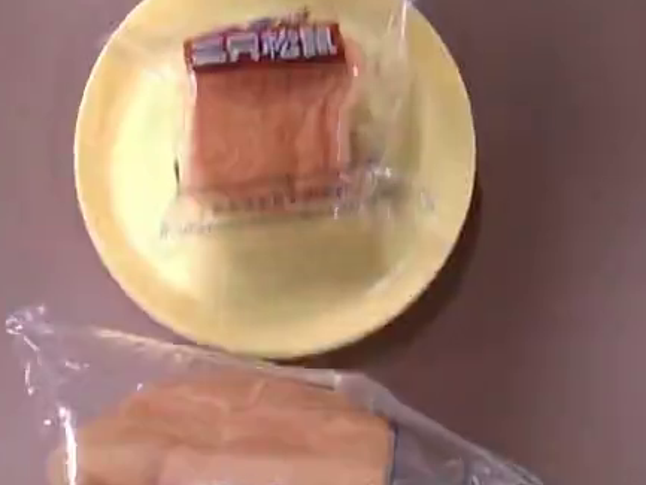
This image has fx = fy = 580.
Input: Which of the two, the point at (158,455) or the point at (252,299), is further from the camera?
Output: The point at (252,299).
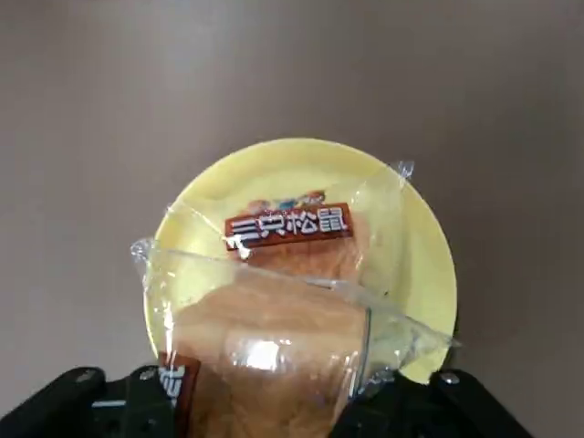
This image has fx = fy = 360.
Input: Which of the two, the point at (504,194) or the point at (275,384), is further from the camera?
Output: The point at (504,194).
